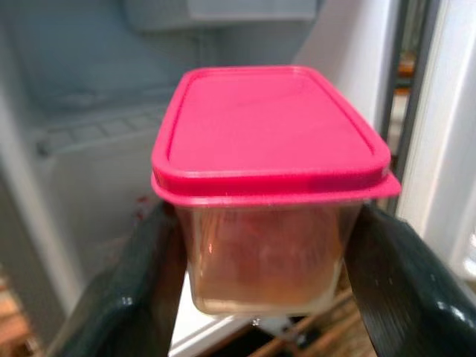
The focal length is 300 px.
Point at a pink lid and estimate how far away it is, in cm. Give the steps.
Location: (251, 135)
Edges: (156, 139), (373, 131)
Size in the image = sqrt((373 - 156)**2 + (139 - 131)**2) = 217 px
Physical size ~ 6.3 cm
Distance = focal length * physical size / size in the image = 300 * 6.3 / 217 = 8.7 cm
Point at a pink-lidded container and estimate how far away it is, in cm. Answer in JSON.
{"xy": [268, 163], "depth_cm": 7.3}
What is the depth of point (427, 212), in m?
0.340
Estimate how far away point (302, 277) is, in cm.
9.7
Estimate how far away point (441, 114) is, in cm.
30.0
